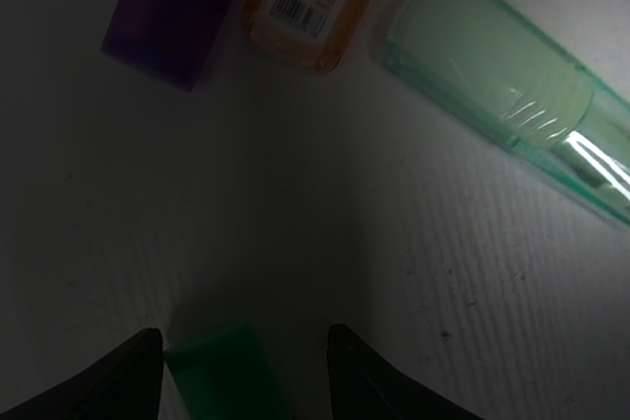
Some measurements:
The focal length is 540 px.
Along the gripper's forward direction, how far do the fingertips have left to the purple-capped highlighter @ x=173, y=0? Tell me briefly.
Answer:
Approx. 5.3 centimetres.
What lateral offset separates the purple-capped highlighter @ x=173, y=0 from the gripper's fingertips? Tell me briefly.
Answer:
About 1.7 centimetres to the left, I think.
